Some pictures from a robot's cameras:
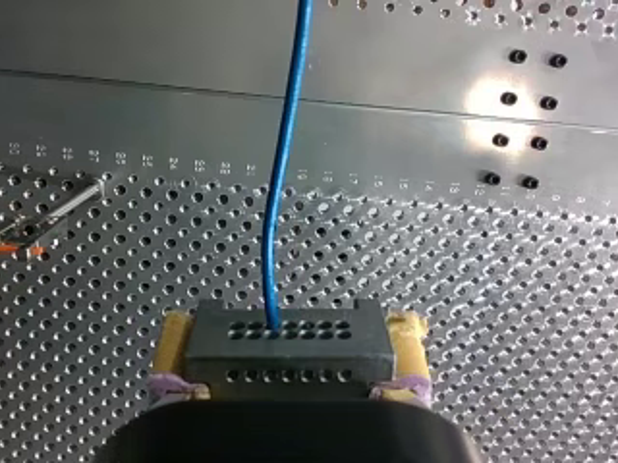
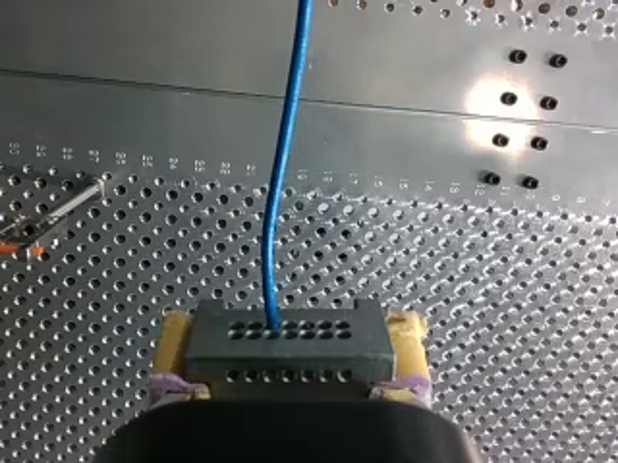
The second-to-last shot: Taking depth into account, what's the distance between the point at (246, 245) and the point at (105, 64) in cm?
16.5
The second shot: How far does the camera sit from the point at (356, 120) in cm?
42.2
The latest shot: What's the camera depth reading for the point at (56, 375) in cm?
47.2
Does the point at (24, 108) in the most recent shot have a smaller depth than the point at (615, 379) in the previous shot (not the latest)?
yes
